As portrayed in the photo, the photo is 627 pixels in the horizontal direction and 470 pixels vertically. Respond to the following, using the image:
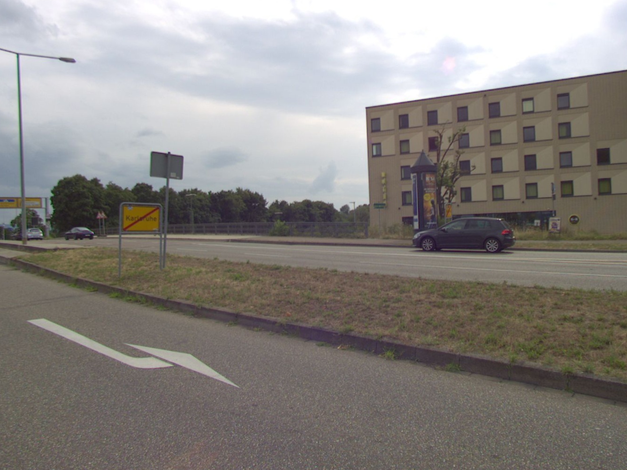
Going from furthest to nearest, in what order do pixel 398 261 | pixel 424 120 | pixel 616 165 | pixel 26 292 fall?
pixel 424 120 → pixel 616 165 → pixel 398 261 → pixel 26 292

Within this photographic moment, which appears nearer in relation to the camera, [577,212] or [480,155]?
[577,212]

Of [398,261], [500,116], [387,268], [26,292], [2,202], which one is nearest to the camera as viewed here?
[26,292]

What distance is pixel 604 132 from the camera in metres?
42.9

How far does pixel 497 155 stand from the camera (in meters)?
46.9

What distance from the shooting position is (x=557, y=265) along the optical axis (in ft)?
43.2

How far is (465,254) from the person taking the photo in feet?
60.7

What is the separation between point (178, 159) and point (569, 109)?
43.7m

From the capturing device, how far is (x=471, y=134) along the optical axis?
47834mm

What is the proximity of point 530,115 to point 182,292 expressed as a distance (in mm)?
45374

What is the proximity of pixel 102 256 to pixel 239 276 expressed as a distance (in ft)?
26.8

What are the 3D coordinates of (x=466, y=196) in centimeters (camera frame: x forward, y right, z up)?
(5127, 1689, 412)

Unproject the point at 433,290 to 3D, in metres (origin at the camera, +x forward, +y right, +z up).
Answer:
(7.39, 1.89, -0.84)

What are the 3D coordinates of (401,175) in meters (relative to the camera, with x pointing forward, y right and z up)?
(51.21, 9.73, 6.42)

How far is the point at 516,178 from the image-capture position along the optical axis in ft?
151

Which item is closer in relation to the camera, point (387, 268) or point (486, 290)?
point (486, 290)

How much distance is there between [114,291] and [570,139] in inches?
1802

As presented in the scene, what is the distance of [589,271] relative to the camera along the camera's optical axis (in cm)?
1107

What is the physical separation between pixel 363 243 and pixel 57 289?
706 inches

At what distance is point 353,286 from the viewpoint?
26.9 feet

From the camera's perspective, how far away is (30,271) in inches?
611

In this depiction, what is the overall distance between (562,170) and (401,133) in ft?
53.7
